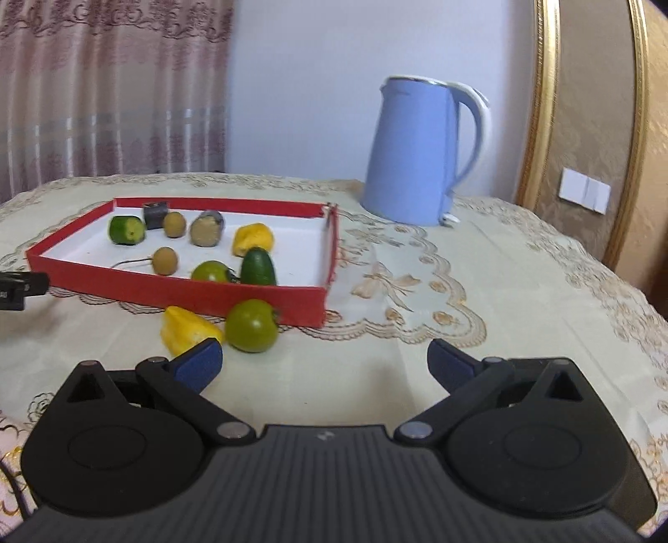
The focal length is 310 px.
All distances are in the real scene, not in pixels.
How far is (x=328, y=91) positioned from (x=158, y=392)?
122.7 centimetres

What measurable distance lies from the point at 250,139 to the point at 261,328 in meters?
1.290

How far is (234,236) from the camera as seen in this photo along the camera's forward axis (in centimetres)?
32.3

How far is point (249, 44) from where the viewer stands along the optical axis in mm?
1103

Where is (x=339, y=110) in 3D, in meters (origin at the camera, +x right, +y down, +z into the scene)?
(0.056, -0.585, 1.087)

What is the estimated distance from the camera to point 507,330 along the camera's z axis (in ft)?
0.777

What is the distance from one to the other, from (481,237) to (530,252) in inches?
3.44

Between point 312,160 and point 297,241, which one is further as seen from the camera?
point 312,160

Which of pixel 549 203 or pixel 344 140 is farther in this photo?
pixel 344 140

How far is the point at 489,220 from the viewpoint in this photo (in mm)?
540

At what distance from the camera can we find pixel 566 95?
0.586m

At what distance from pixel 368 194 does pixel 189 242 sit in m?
0.298

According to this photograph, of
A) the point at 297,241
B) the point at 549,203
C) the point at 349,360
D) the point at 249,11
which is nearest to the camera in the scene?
the point at 349,360

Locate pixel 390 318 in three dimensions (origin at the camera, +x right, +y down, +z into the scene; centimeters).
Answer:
(5.2, 4.4, 24.3)

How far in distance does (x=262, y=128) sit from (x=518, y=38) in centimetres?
108.3

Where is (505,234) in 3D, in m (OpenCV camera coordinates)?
(0.316, -0.053, 0.475)

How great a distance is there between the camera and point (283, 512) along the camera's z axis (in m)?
0.036

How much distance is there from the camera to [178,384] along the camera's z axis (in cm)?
7.3

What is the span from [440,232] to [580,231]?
65.0 centimetres

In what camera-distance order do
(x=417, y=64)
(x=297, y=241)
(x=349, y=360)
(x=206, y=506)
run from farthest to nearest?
(x=417, y=64)
(x=297, y=241)
(x=349, y=360)
(x=206, y=506)

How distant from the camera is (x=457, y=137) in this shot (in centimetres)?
42.3

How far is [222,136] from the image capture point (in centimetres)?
132.6

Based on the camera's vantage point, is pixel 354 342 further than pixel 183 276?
No
